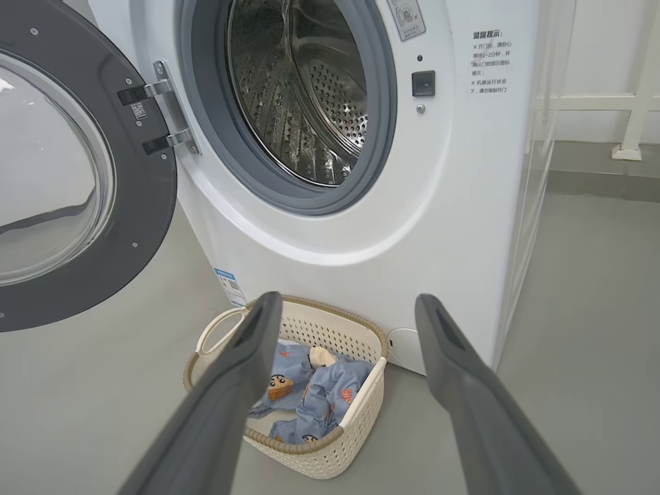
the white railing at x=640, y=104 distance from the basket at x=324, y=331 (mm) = 982
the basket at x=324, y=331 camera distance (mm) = 595
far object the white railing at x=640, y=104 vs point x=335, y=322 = white railing at x=640, y=104
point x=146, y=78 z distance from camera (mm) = 488
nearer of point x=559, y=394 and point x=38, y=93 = point x=38, y=93
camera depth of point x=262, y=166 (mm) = 555
